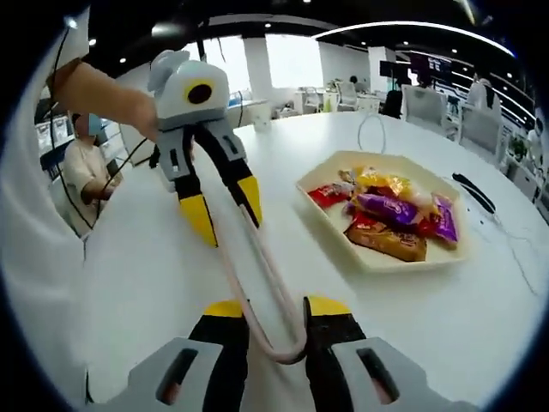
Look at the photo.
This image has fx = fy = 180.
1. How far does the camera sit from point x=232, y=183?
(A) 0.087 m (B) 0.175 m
(B)
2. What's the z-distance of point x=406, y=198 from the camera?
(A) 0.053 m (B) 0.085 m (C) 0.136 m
(C)
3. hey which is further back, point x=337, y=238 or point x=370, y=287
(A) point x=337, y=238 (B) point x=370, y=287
(A)
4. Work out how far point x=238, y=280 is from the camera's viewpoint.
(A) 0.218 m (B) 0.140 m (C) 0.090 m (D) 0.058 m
(B)
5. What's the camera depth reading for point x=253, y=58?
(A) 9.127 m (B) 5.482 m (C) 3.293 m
(C)
